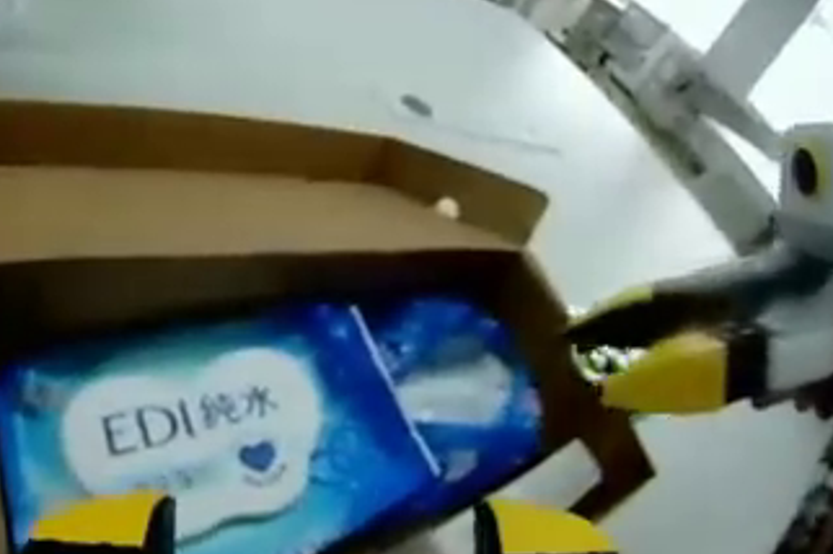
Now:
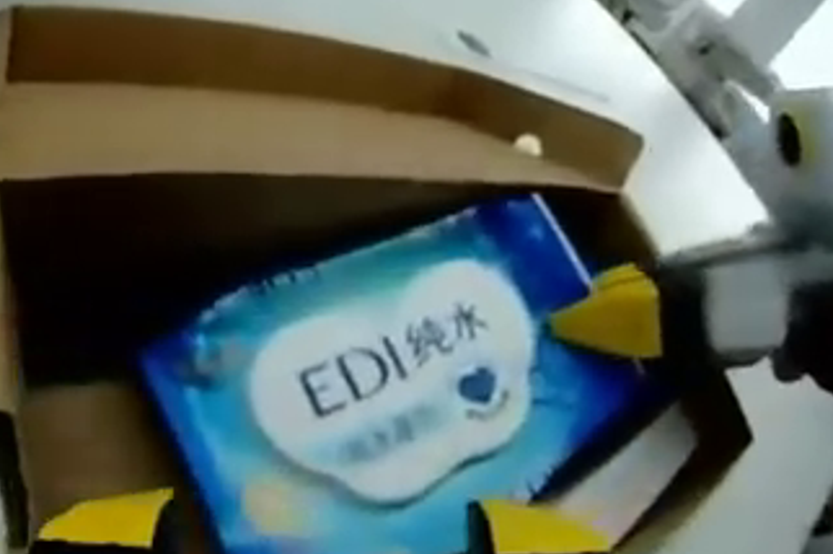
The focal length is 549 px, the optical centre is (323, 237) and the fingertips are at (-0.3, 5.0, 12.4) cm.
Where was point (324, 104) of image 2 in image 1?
[258, 179]
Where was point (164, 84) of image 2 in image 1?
[115, 166]
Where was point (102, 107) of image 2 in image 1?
[57, 192]
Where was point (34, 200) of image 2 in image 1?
out of view
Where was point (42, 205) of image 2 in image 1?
out of view
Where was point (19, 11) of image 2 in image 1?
out of view
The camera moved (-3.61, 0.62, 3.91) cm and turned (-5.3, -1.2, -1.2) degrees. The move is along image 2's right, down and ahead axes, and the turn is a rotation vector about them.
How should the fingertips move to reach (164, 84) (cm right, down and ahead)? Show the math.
In image 1: (115, 166)
Lens distortion: too large to triangulate
Depth ≈ 28.0 cm
Right of the camera ≈ -8.6 cm
Down from the camera ≈ -8.3 cm
From the fingertips = (right, down, depth) − fingertips = (-8.6, -8.3, 28.0) − (-0.3, 5.0, 12.4) = (-8.3, -13.3, 15.6) cm
Would closing now pinch that exact spot? no
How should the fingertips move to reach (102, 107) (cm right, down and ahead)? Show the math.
In image 1: (57, 192)
Lens distortion: too large to triangulate
Depth ≈ 21.5 cm
Right of the camera ≈ -9.4 cm
Down from the camera ≈ -5.5 cm
From the fingertips = (right, down, depth) − fingertips = (-9.4, -5.5, 21.5) − (-0.3, 5.0, 12.4) = (-9.1, -10.5, 9.1) cm
Would closing now pinch that exact spot? no
